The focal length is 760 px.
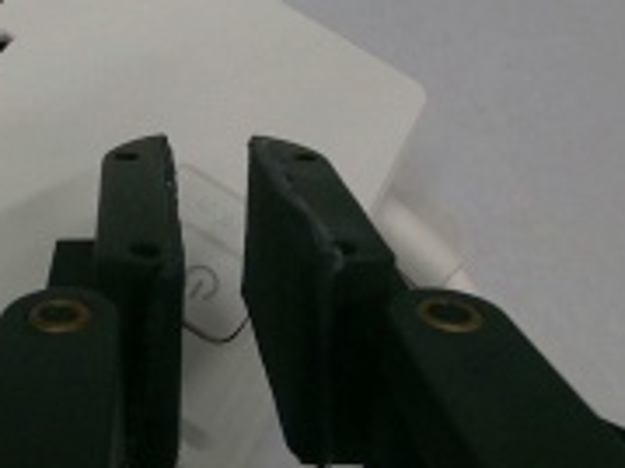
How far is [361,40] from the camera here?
0.18 m

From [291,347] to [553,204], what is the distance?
0.11m

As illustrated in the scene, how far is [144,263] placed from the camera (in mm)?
76

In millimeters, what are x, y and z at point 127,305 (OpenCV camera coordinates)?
(-19, 7, 76)

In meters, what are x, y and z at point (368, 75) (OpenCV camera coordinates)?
(0.010, -0.029, 0.144)

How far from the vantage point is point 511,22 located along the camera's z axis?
0.637 ft

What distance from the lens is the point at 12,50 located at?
123 mm

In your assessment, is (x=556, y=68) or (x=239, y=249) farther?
(x=556, y=68)

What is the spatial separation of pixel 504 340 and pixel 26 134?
0.268 feet

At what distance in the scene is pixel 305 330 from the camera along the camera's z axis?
8.3cm

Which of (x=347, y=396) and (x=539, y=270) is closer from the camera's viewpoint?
(x=347, y=396)

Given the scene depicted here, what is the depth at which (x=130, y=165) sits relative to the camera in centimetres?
9.3

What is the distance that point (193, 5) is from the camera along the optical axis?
0.454ft

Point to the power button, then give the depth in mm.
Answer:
[207, 284], 107 mm

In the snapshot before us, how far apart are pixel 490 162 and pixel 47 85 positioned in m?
0.10

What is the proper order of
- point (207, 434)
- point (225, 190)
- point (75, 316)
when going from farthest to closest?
point (225, 190), point (207, 434), point (75, 316)

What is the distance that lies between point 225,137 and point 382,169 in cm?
2.8

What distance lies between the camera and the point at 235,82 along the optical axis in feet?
0.44
